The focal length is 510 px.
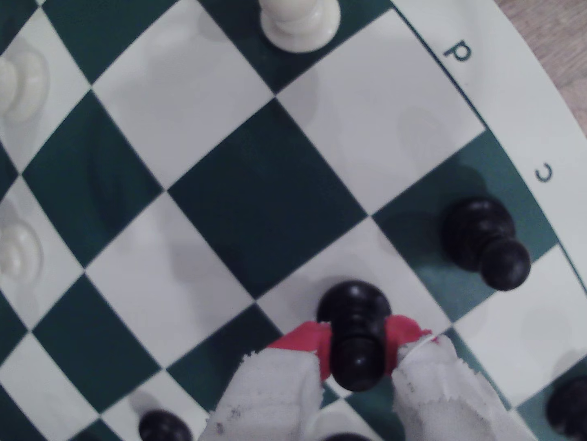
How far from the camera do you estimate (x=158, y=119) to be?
12.3cm

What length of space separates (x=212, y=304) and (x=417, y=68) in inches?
3.17

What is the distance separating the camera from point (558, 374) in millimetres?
126

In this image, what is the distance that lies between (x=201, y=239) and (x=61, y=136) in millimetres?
52

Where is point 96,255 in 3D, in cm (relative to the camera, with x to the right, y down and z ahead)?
(-5.7, 1.0, 13.3)

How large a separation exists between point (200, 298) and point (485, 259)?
7.5cm

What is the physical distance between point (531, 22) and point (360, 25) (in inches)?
1.78

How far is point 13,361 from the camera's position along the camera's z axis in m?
0.147

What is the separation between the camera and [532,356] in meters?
0.126

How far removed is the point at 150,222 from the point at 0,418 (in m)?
0.123

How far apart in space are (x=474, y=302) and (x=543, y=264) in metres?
0.022

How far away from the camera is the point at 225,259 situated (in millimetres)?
129

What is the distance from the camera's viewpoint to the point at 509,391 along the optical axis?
0.129 m

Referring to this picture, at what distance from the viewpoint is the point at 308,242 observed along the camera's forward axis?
0.413 feet

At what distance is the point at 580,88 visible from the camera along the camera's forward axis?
110 millimetres

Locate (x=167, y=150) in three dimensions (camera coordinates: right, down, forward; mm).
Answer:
(-33, -18, 125)

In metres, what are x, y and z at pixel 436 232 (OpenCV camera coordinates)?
(0.035, 0.003, 0.122)

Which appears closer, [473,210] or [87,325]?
[473,210]

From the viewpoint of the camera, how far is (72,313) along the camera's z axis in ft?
0.454

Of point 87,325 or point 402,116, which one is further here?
point 87,325
